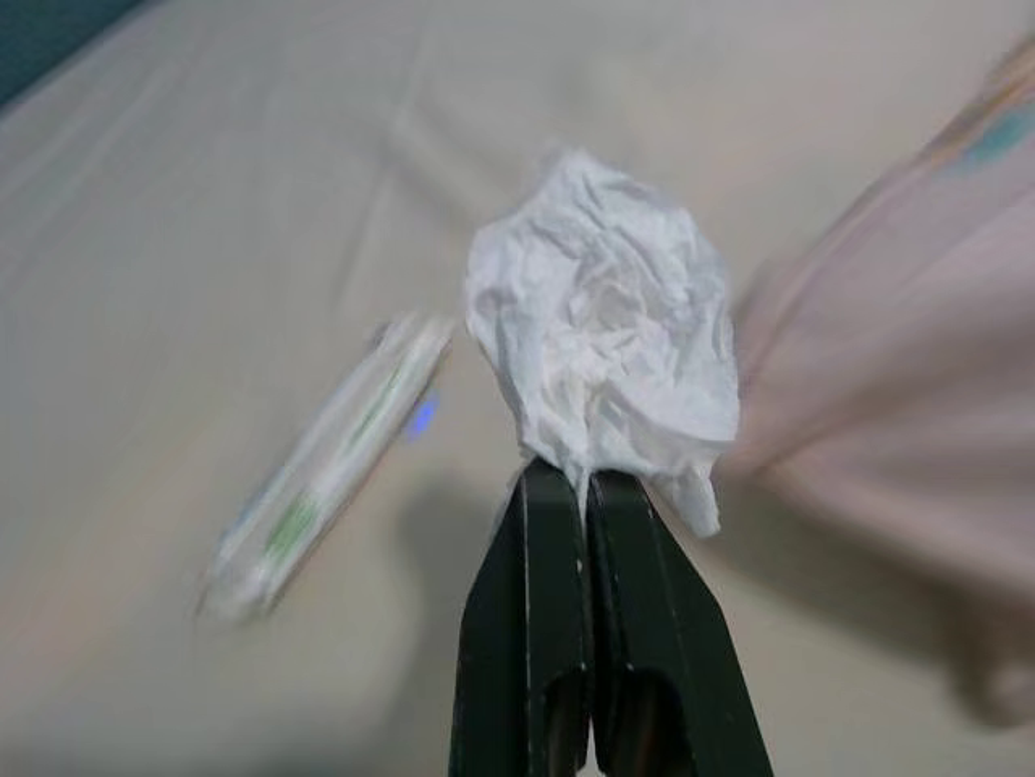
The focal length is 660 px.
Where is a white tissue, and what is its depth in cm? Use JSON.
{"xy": [599, 316], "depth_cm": 11.4}
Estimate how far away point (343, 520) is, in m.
0.243
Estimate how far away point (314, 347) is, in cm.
31.1
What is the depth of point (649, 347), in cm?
11.2
